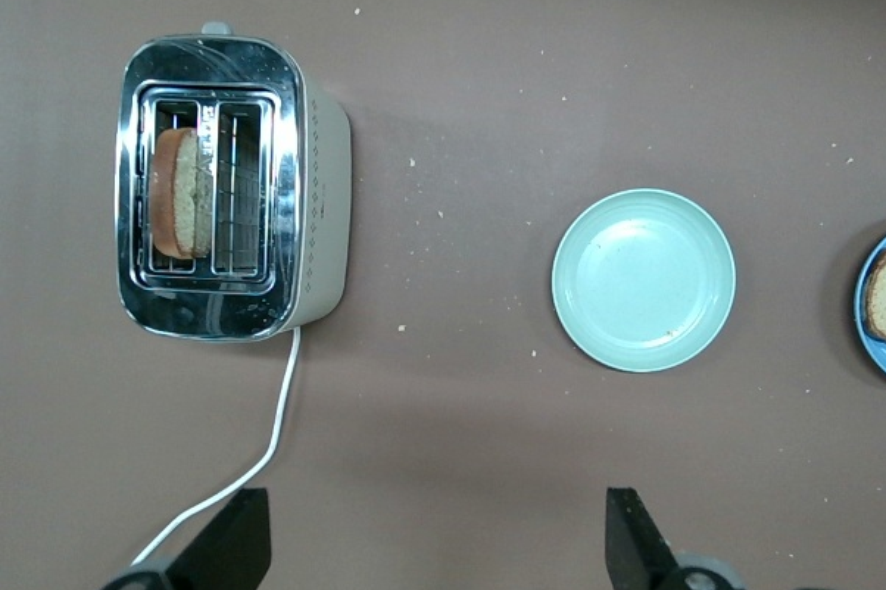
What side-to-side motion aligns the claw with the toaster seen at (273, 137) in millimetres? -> left: 152
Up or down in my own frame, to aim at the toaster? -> up
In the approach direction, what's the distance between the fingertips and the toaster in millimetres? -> 305
